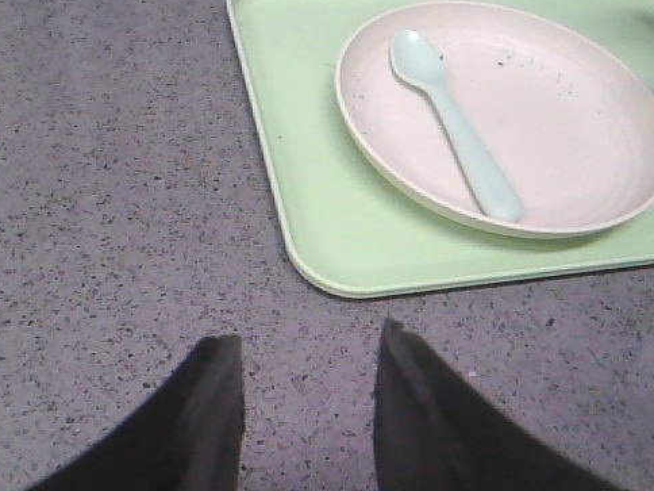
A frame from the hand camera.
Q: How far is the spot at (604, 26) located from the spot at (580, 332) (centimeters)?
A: Looks like 28.5 cm.
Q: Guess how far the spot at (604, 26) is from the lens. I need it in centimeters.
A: It's roughly 50.7 cm from the lens.
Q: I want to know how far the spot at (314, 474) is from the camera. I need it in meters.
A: 0.270 m.
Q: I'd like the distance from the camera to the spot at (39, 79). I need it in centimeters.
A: The camera is 38.2 cm from the spot at (39, 79).
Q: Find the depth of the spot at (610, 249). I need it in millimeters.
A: 365 mm, roughly.
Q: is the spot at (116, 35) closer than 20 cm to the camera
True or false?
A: False.
